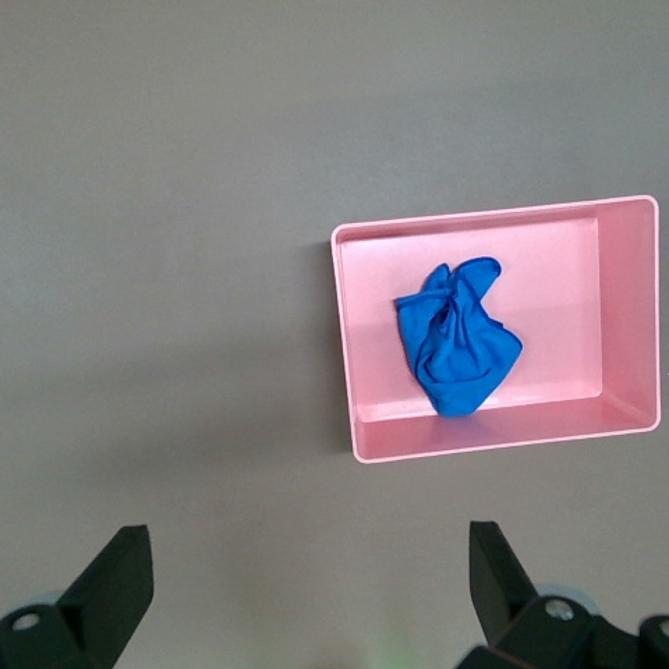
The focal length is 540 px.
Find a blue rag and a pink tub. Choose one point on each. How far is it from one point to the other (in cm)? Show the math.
Blue rag: at (462, 351), depth: about 60.7 cm
Pink tub: at (576, 289), depth: about 62.8 cm
Difference in the image plane: about 15.7 cm
Depth difference = 62.8 - 60.7 = 2.1 cm
Straight-line distance = sqrt(difference in the image plane^2 + depth difference^2) = sqrt(15.7^2 + 2.1^2) = 15.8 cm
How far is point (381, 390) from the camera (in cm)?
64.1
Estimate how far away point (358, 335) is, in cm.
63.0
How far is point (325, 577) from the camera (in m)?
0.67
